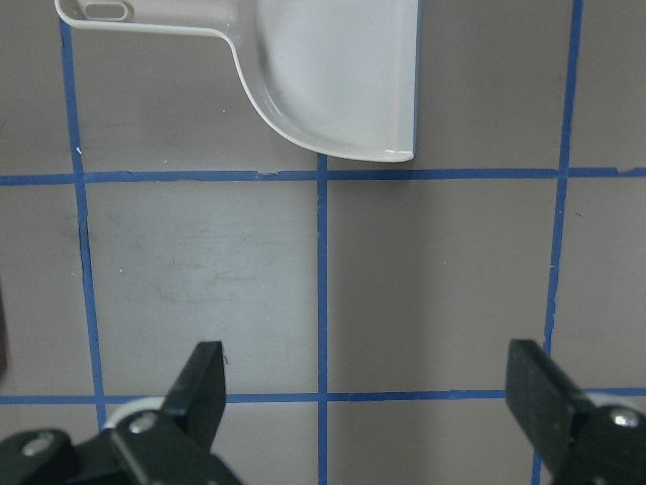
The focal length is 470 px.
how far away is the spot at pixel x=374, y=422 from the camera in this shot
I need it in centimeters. 51.2 centimeters
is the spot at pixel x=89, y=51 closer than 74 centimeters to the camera yep
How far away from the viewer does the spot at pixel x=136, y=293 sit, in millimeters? 486 millimeters
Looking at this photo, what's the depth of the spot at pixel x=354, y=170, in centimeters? 46.5 centimeters
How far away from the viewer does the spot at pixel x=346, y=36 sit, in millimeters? 439 millimeters
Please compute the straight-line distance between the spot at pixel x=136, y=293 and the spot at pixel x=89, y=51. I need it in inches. 9.4 inches
